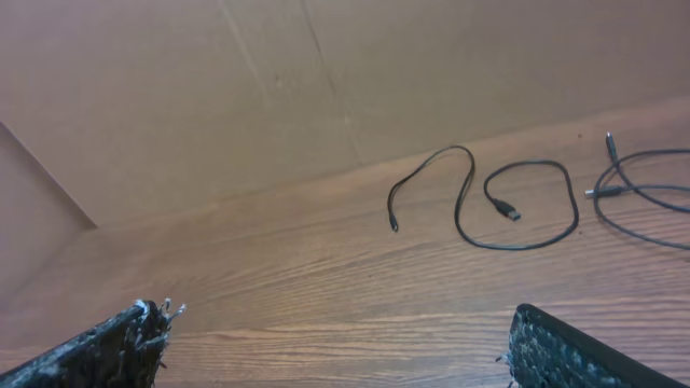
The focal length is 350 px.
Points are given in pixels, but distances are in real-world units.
### Tell me the distance between the point at (357, 366) and the point at (16, 275).
Around 980 millimetres

### What's the length of the vector from the point at (609, 128) to the point at (72, 207)?
Around 1290 millimetres

### Tell me how far it is between the point at (349, 272) and the point at (574, 216).
Around 310 millimetres

### I want to know how far the point at (72, 207) is from the camera.
Around 995 millimetres

### Quick one: the point at (16, 275) nearer the lens than the point at (574, 216)? Yes or no?
No

### Please report the distance between the lens and the point at (349, 272).
Around 516 millimetres

### Find the depth of the point at (598, 274).
Around 380 millimetres

### what is distance of the point at (357, 366) to the camera
Around 395 millimetres

